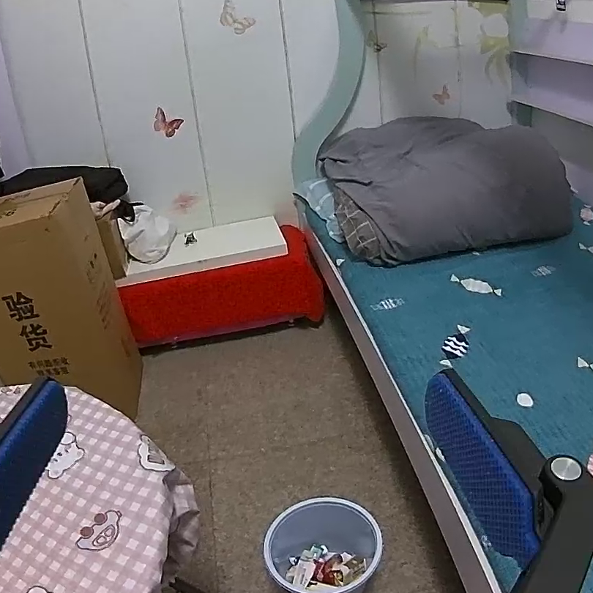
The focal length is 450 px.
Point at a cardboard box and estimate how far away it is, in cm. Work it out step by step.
Pixel: (111, 236)
Edge pixels: (105, 216), (124, 276)
Apparent span = sqrt((124 - 105)**2 + (276 - 216)**2) = 63 px
Real span ~ 24.4 cm
Distance = focal length * real span / apparent span = 450 * 24.4 / 63 = 174.3 cm
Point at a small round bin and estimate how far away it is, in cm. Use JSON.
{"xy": [335, 523], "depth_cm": 90.1}
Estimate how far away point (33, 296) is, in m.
1.276
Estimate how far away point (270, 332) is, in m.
1.902
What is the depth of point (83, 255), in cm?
135.3
